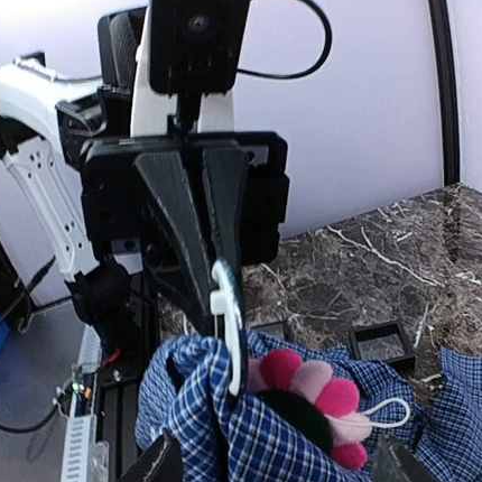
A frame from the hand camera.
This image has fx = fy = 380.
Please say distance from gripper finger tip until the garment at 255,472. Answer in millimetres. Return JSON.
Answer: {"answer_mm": 19}
